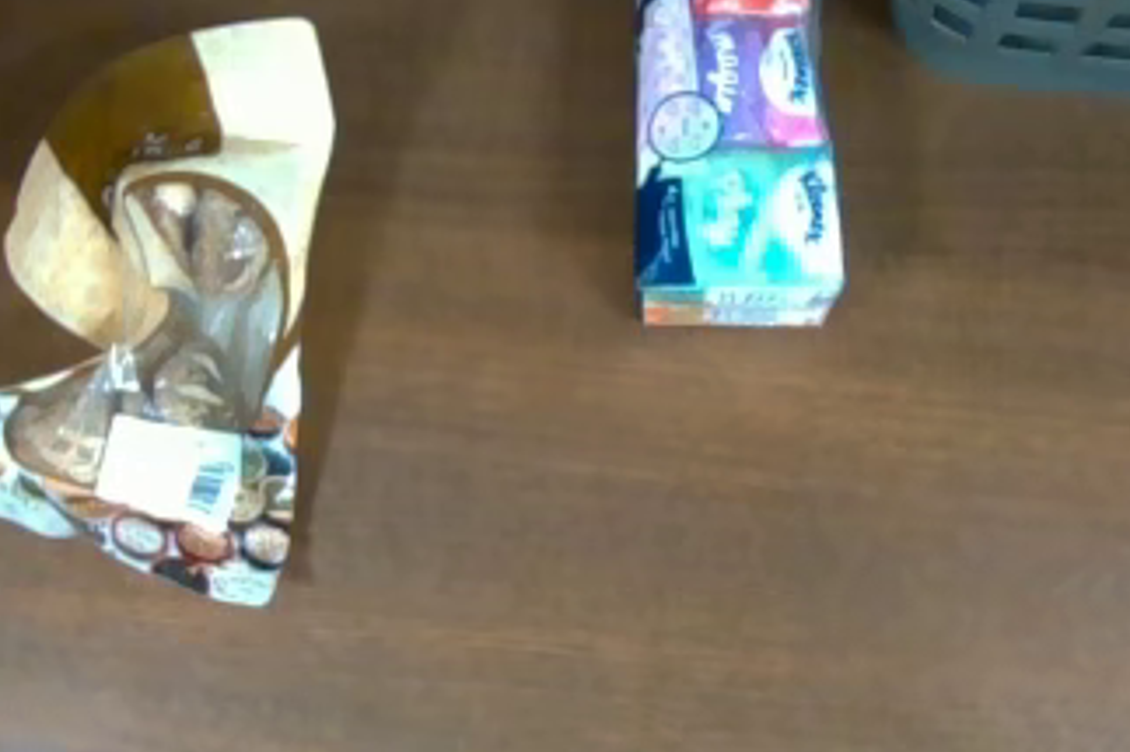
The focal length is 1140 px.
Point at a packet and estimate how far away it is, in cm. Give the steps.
Location: (131, 452)
Edges: (68, 536), (247, 24)
Apparent span = √((247 − 68)² + (536 − 24)²) = 542 px
Physical span ≈ 19.8 cm
Depth = focal length × physical span ÷ apparent span = 1140 × 19.8 ÷ 542 = 41.6 cm
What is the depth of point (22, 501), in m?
0.41
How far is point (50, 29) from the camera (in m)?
0.50
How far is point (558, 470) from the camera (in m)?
0.44
